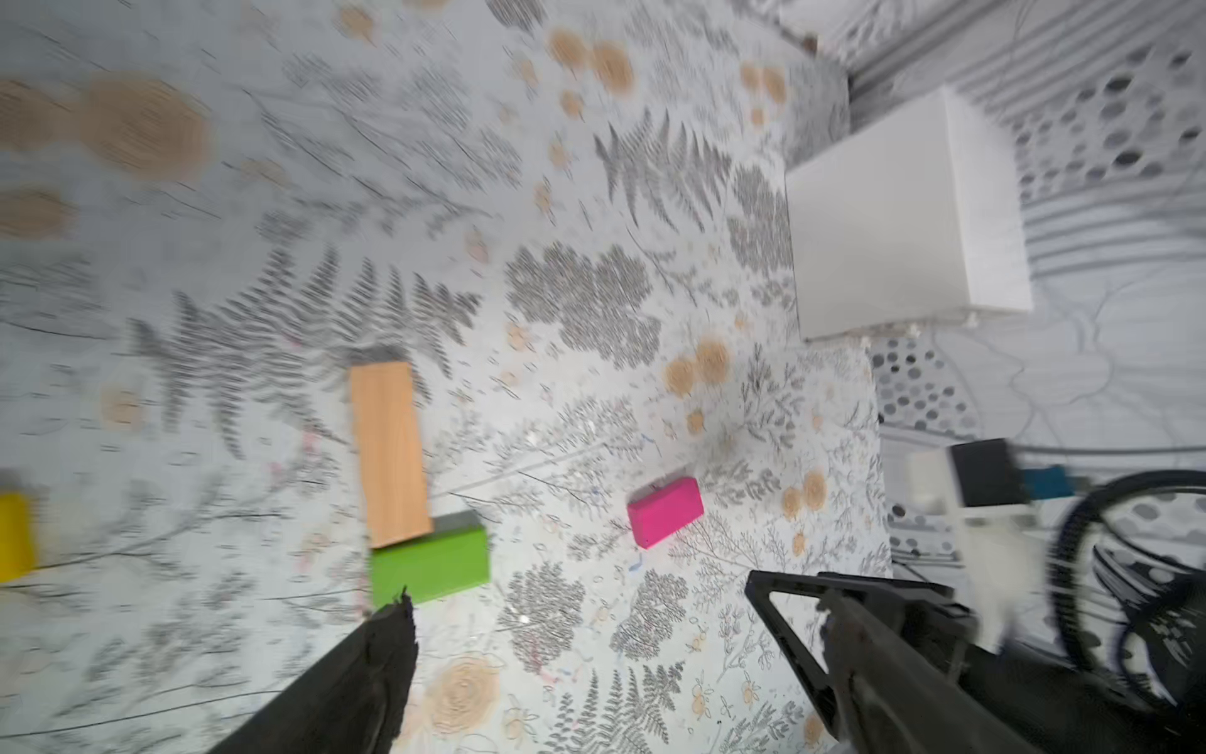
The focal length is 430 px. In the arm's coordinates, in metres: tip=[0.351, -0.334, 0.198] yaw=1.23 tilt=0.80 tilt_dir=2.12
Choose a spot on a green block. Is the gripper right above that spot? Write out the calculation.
Green block: at (429, 565)
Spot straight below the gripper: (441, 506)
Error right in the picture ≈ -0.007 m
Error up in the picture ≈ -0.027 m
Picture right, in the arm's axes = (cos(yaw), sin(yaw)) = (cos(1.23), sin(1.23)) = (0.334, 0.942)
Picture up, in the arm's axes = (-sin(yaw), cos(yaw)) = (-0.942, 0.334)
Move = error right × picture right + error up × picture up = -0.007 × (0.334, 0.942) + (-0.027) × (-0.942, 0.334) = (0.023, -0.016) m
Target = tip + move = (0.351, -0.334) + (0.023, -0.016) = (0.374, -0.350) m
Distance to move = √(0.023² + (-0.016)²) = 0.028 m
Lined up (within 0.02 m)? 0.028 ≥ 0.02, so no
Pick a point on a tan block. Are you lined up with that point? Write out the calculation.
Tan block: at (390, 453)
Spot straight below the gripper: (441, 506)
Error right in the picture ≈ -0.030 m
Error up in the picture ≈ 0.030 m
Picture right, in the arm's axes = (cos(yaw), sin(yaw)) = (cos(1.23), sin(1.23)) = (0.334, 0.942)
Picture up, in the arm's axes = (-sin(yaw), cos(yaw)) = (-0.942, 0.334)
Move = error right × picture right + error up × picture up = -0.030 × (0.334, 0.942) + 0.030 × (-0.942, 0.334) = (-0.038, -0.018) m
Target = tip + move = (0.351, -0.334) + (-0.038, -0.018) = (0.313, -0.352) m
Distance to move = √((-0.038)² + (-0.018)²) = 0.042 m
Lined up (within 0.02 m)? 0.042 ≥ 0.02, so no
